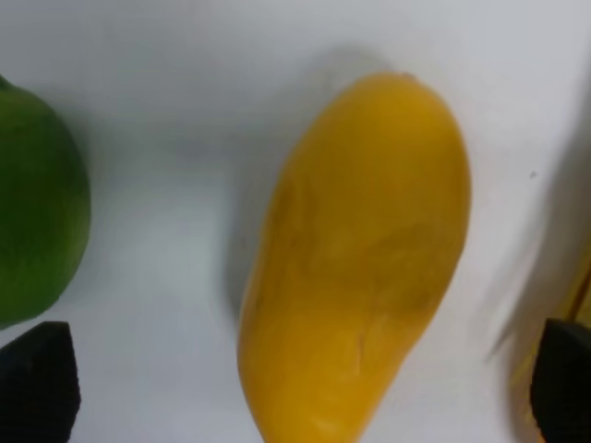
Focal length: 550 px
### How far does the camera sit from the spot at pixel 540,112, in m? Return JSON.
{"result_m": 0.169}

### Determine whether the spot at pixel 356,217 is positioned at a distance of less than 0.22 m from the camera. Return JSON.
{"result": true}

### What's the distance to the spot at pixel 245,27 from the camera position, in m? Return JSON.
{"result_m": 0.177}

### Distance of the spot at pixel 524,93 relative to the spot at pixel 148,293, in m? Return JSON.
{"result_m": 0.143}

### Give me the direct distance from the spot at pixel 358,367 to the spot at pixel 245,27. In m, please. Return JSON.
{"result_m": 0.109}

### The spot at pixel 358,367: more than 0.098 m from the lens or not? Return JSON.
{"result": true}

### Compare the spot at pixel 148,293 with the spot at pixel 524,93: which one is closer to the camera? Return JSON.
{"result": "spot at pixel 524,93"}

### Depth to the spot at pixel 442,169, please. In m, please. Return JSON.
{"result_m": 0.139}

